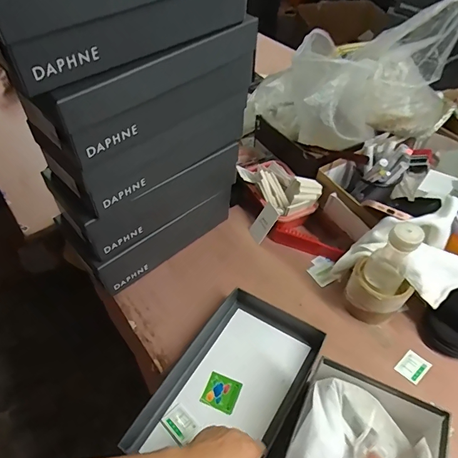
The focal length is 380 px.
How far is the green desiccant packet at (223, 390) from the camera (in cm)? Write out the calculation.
Opposite edges: (205, 386), (237, 400)
Real span ≈ 5.2 cm
Apparent span = √((237 - 205)² + (400 - 386)²) = 35 px
Distance from the camera = focal length · real span / apparent span = 380 · 5.2 / 35 = 56.5 cm
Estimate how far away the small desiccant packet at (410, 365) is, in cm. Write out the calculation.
Opposite edges: (400, 358), (424, 376)
Real span ≈ 4.5 cm
Apparent span = √((424 - 400)² + (376 - 358)²) = 30 px
Distance from the camera = focal length · real span / apparent span = 380 · 4.5 / 30 = 57.0 cm
